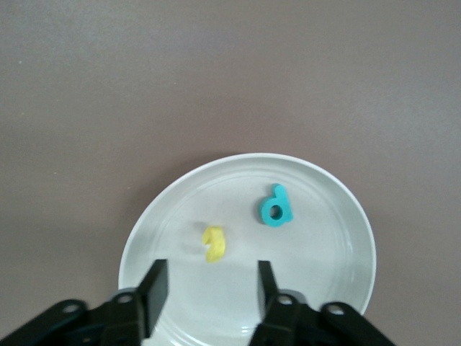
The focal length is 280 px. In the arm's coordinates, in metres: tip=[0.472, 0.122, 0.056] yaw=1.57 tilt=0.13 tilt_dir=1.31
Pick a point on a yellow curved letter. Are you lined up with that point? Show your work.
Yellow curved letter: pixel (214, 244)
Going straight down, the gripper lands at: (209, 242)
Offset right in the picture ≈ 0.003 m
Offset up in the picture ≈ -0.002 m
Picture right, in the arm's axes = (cos(yaw), sin(yaw)) = (cos(1.57), sin(1.57)) = (0.001, 1.000)
Picture up, in the arm's axes = (-sin(yaw), cos(yaw)) = (-1.000, 0.001)
Move = offset right × picture right + offset up × picture up = 0.003 × (0.001, 1.000) + (-0.002) × (-1.000, 0.001) = (0.002, 0.003) m
New position = tip + move = (0.472, 0.122) + (0.002, 0.003) = (0.474, 0.125) m
Distance to move = √(0.002² + 0.003²) = 0.004 m
Lined up (within 0.02 m)? 0.004 < 0.02, so yes
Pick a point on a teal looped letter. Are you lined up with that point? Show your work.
Teal looped letter: pixel (275, 207)
Going straight down, the gripper lands at: (209, 242)
Offset right in the picture ≈ 0.053 m
Offset up in the picture ≈ 0.023 m
Picture right, in the arm's axes = (cos(yaw), sin(yaw)) = (cos(1.57), sin(1.57)) = (0.001, 1.000)
Picture up, in the arm's axes = (-sin(yaw), cos(yaw)) = (-1.000, 0.001)
Move = offset right × picture right + offset up × picture up = 0.053 × (0.001, 1.000) + 0.023 × (-1.000, 0.001) = (-0.023, 0.053) m
New position = tip + move = (0.472, 0.122) + (-0.023, 0.053) = (0.449, 0.175) m
Distance to move = √((-0.023)² + 0.053²) = 0.058 m
Lined up (within 0.02 m)? 0.058 ≥ 0.02, so no
